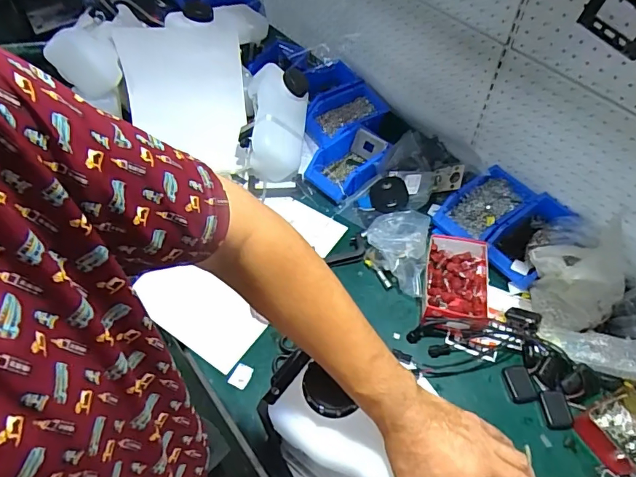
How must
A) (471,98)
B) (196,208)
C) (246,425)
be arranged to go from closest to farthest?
(196,208), (246,425), (471,98)

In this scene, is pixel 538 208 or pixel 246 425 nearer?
pixel 246 425

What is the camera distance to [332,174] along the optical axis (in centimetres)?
103.3

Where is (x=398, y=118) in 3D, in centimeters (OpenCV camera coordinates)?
(19.6, -29.3, 109.0)

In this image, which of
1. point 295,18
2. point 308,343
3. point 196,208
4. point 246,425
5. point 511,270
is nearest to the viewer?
point 196,208

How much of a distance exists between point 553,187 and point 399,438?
27.51 inches

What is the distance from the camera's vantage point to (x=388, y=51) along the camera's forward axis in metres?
1.074

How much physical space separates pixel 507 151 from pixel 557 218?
17.6cm

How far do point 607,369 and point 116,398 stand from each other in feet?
2.522

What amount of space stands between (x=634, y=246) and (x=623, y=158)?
0.177m

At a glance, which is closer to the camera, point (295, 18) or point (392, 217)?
point (392, 217)

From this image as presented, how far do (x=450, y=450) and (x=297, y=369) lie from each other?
182 millimetres

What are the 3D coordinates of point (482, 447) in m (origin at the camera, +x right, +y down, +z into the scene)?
(0.153, 0.195, 0.417)

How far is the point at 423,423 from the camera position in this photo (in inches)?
16.85

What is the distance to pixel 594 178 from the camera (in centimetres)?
83.9

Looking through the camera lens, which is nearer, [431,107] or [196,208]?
[196,208]

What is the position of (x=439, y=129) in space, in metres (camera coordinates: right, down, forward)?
(0.288, -0.258, 1.062)

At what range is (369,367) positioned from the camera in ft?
1.387

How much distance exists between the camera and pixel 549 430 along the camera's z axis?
0.726 m

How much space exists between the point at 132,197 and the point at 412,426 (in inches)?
12.78

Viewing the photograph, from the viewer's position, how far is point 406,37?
1.014m

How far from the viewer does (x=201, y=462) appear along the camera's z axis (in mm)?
419

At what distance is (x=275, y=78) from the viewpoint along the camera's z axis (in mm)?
1025
